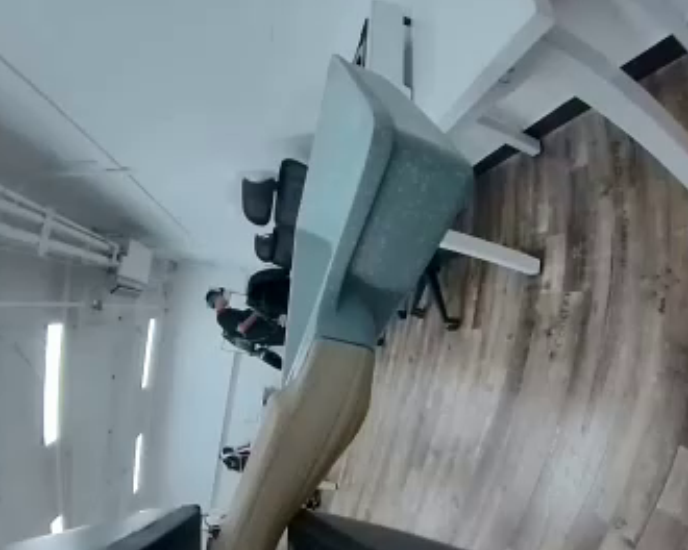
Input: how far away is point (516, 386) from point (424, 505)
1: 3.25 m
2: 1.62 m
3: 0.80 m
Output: 3
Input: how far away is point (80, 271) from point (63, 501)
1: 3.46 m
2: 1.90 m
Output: 1
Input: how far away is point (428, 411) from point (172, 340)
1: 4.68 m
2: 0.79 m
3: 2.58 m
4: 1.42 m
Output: 1
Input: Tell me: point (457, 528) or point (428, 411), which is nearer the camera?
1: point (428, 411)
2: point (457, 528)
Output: 2
